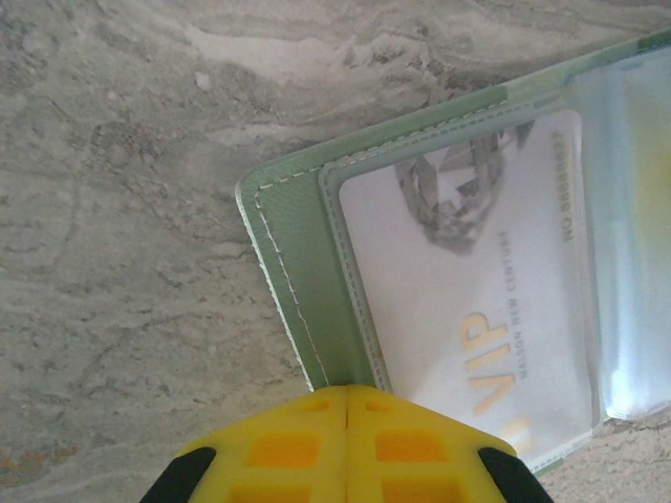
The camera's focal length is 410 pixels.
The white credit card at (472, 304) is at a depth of 9 centimetres.
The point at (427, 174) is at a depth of 8 centimetres.
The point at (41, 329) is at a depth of 7 centimetres.
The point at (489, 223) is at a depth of 8 centimetres.
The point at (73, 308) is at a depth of 7 centimetres.
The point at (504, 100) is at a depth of 8 centimetres.
